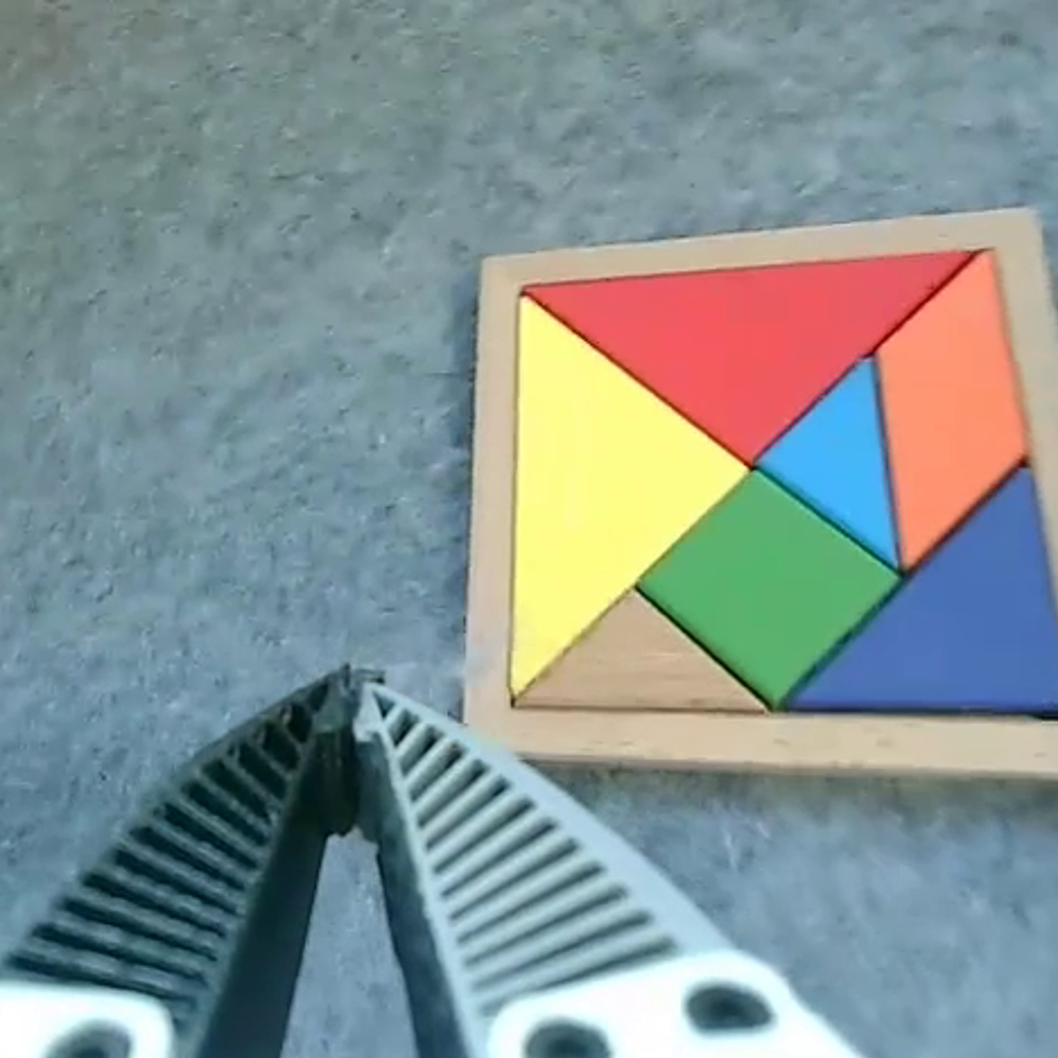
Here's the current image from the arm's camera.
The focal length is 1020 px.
Let's figure out how wide the green square at <769, 586> is.
a. 1.9 cm
b. 1.0 cm
c. 3.4 cm
d. 0.5 cm
c.
Checking: how far is the yellow triangle at <602, 489> from my camera right now?
a. 21.3 cm
b. 34.4 cm
c. 55.4 cm
d. 13.2 cm
a.
I'd like the distance from the camera to the dark blue triangle at <968, 622>.
a. 12.7 cm
b. 18.8 cm
b.
